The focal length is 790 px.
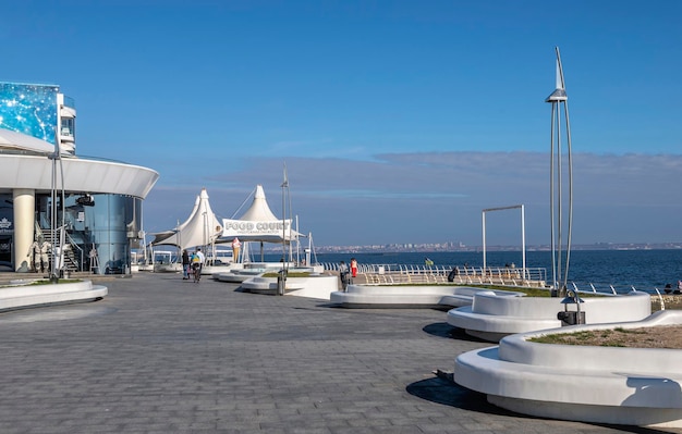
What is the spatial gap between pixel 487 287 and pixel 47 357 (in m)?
12.0

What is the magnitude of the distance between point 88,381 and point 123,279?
109 feet

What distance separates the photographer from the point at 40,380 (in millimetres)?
10125

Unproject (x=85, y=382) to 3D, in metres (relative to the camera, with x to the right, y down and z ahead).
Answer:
(-3.21, 2.08, 9.98)

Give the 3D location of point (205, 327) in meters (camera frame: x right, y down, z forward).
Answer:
(-2.93, 2.40, 17.14)

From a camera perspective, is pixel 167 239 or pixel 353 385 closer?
pixel 353 385

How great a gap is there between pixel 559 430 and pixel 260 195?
53579 mm

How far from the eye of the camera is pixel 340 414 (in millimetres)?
8016

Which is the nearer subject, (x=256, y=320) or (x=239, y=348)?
(x=239, y=348)

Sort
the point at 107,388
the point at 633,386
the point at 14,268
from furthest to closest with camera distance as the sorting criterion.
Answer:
the point at 14,268, the point at 107,388, the point at 633,386

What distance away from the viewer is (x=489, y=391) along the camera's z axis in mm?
7996

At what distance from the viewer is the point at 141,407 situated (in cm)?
846

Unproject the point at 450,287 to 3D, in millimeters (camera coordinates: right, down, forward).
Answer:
(2967, 1919, 21531)

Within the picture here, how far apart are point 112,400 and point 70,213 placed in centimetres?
3810

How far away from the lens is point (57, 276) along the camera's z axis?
25406 millimetres

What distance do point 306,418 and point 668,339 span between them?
4.01 m

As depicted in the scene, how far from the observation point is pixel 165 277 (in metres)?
45.6

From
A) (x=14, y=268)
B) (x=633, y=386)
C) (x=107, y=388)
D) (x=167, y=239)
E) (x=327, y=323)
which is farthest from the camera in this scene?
(x=167, y=239)

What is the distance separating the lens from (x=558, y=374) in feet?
24.8

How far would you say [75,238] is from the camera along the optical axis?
44.7 m

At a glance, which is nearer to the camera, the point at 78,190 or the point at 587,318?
the point at 587,318

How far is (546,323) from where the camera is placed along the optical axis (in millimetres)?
13352

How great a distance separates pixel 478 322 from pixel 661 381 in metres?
7.00
